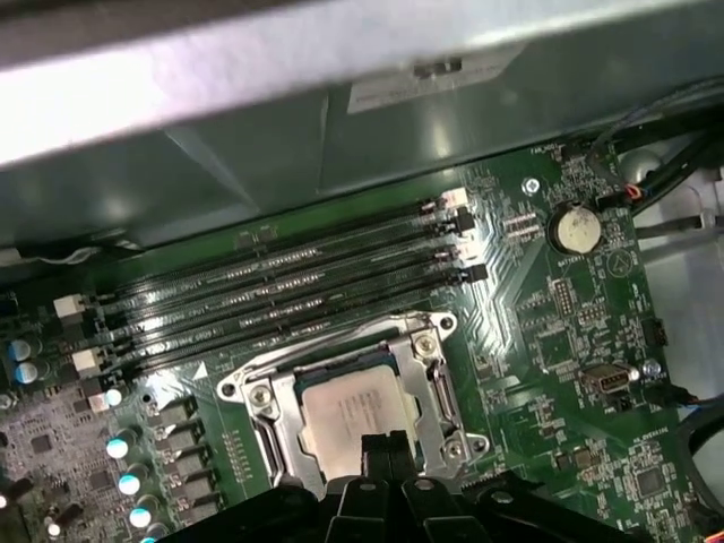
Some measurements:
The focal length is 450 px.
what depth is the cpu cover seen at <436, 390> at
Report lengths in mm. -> 187 mm
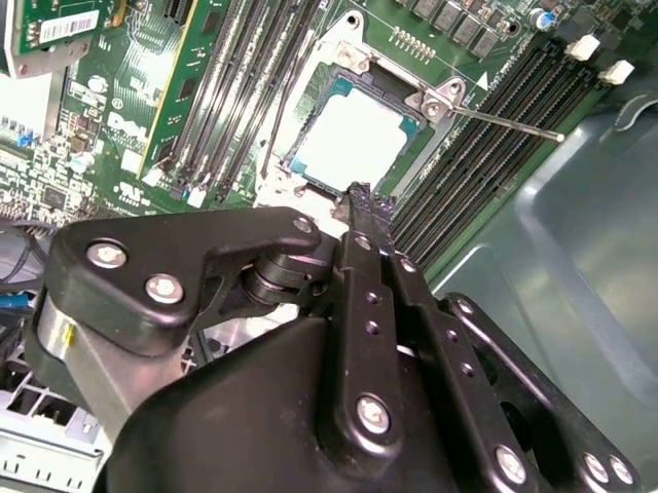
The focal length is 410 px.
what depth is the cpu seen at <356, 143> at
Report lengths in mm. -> 199 mm
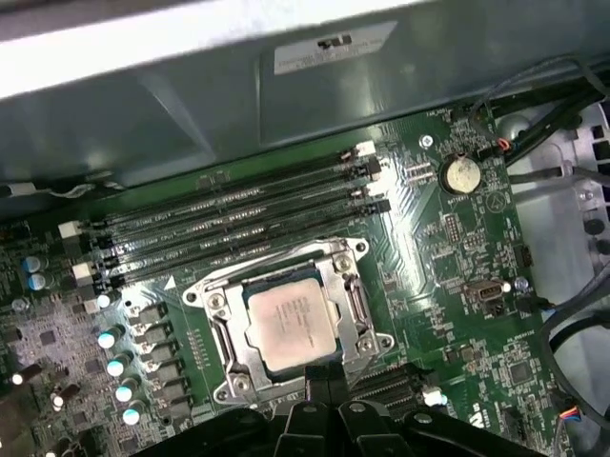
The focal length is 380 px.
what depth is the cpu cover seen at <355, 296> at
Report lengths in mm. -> 203 mm
